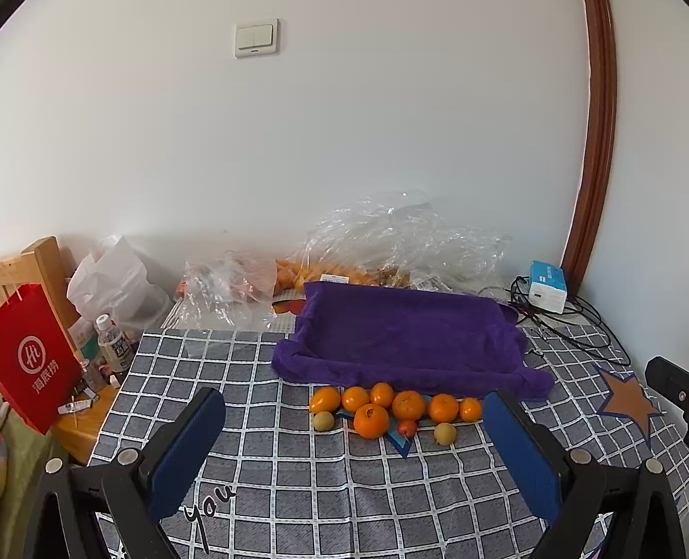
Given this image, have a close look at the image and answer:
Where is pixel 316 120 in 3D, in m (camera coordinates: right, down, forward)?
(-0.057, -0.317, 0.552)

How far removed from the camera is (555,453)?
0.198 feet

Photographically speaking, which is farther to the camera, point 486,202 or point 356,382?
point 486,202

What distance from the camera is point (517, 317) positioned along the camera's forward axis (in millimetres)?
523

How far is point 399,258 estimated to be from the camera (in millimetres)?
627

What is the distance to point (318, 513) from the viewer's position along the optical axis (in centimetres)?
23.8

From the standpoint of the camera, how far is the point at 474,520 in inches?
8.64

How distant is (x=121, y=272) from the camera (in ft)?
1.72

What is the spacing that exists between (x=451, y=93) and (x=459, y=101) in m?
0.02

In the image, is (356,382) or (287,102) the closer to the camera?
(356,382)

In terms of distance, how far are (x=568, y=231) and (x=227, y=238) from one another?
0.86 metres

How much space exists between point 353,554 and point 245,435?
18.7 centimetres

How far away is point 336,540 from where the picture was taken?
0.696 feet

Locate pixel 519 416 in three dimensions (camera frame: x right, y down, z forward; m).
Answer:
(0.057, 0.044, 0.081)

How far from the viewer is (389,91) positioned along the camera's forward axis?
52.6 cm

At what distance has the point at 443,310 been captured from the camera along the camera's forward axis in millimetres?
544

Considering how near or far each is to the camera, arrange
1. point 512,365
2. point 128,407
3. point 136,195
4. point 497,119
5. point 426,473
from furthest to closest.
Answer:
point 136,195
point 497,119
point 512,365
point 128,407
point 426,473

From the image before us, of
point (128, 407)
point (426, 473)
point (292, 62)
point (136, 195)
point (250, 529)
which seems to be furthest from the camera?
point (136, 195)

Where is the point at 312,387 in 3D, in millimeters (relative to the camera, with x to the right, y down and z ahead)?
(-45, 146, 397)

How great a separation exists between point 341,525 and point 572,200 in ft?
2.78

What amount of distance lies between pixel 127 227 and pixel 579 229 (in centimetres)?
114.6

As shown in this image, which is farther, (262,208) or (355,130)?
(262,208)

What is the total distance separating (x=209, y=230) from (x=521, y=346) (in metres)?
0.66
